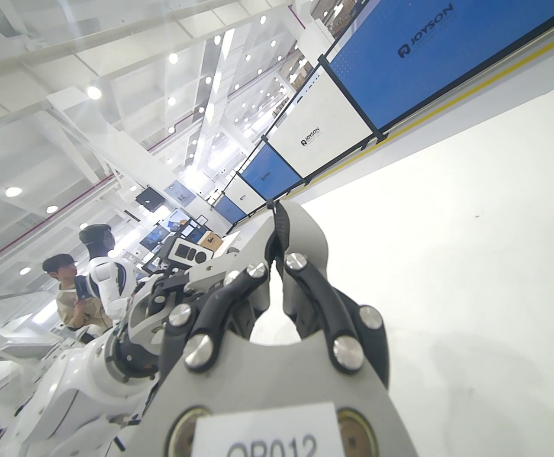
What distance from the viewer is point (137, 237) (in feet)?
19.543

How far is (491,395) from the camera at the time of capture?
0.136 meters

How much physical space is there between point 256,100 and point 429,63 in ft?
22.374

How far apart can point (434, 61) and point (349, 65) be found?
0.720m

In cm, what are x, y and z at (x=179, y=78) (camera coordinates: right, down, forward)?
(-305.3, -429.5, 585.6)

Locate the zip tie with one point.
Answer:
[270, 204]

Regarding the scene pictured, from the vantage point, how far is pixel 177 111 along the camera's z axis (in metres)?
6.481

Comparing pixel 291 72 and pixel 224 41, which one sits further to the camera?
pixel 291 72

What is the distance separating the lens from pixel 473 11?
1.378 meters

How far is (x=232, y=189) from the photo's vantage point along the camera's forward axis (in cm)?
453.9

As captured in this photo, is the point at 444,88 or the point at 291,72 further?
the point at 291,72

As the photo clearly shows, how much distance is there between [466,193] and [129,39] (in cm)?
695.0

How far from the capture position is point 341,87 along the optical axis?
6.992 ft

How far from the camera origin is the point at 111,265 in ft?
4.390

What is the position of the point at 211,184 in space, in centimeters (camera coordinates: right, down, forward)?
(-254.8, -134.4, 730.1)

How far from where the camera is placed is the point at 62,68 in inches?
148.77

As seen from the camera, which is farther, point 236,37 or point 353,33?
point 236,37

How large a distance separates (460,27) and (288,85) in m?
7.208
